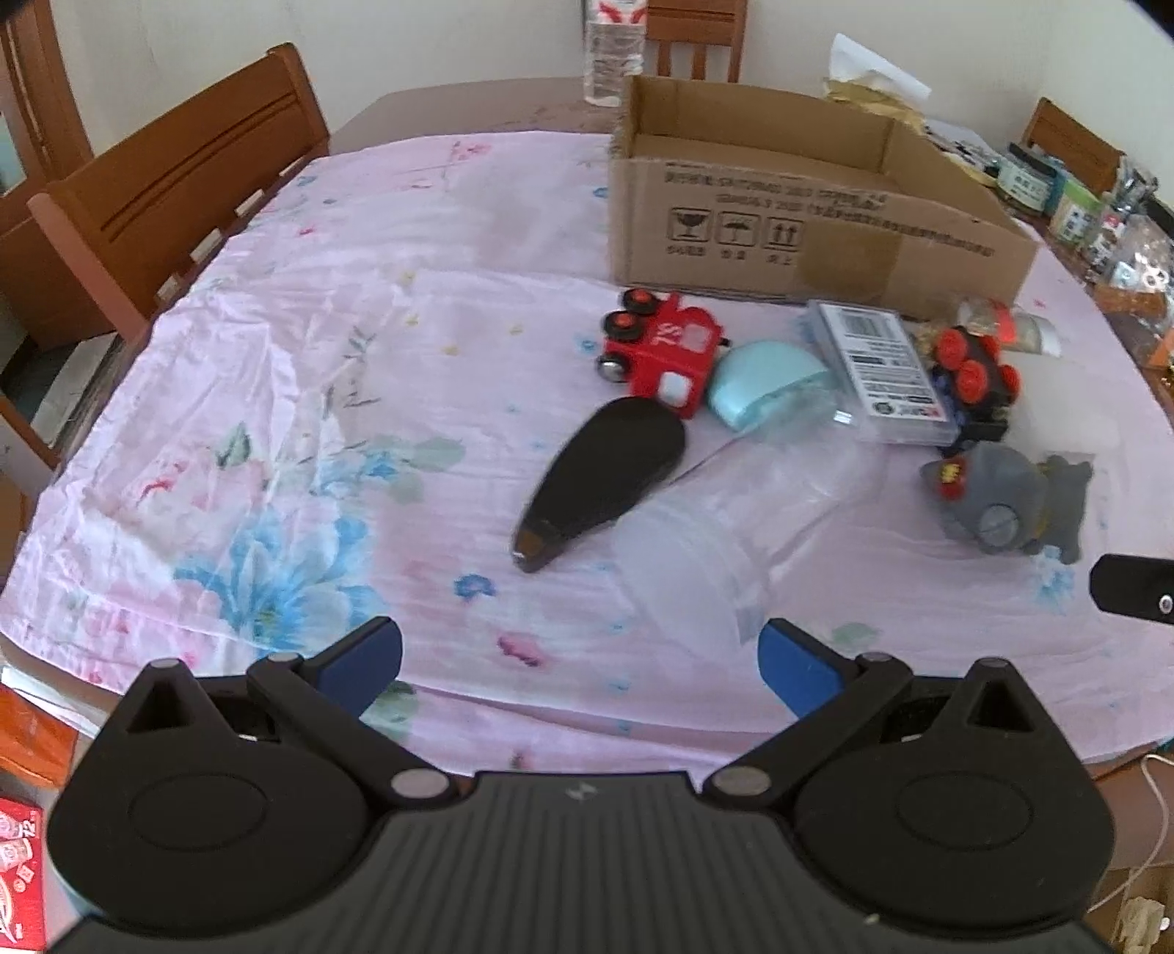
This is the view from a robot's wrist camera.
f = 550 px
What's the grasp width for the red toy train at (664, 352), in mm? Roughly 51 millimetres.
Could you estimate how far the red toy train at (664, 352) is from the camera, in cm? Roughly 21.0 centimetres.
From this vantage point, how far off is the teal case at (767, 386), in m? Roughly 0.209 metres.
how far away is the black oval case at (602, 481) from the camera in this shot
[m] Roughly 0.191 metres.
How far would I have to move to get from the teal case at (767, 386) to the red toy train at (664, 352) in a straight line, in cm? Roughly 4.4 centimetres.
